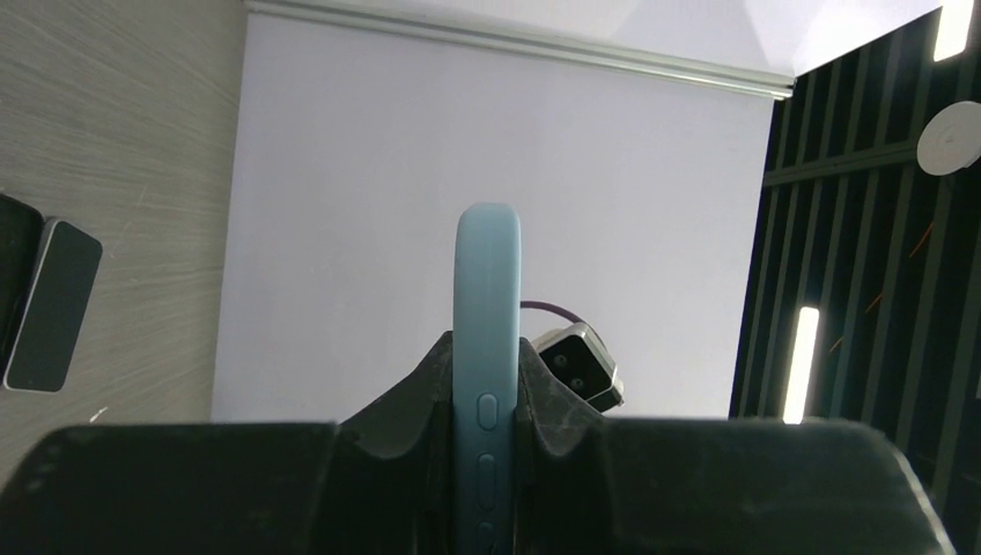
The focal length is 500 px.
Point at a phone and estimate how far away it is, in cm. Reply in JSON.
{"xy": [66, 268], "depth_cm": 44.3}
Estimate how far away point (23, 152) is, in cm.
39.5
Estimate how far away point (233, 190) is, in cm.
83.0
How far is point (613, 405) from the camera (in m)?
0.315
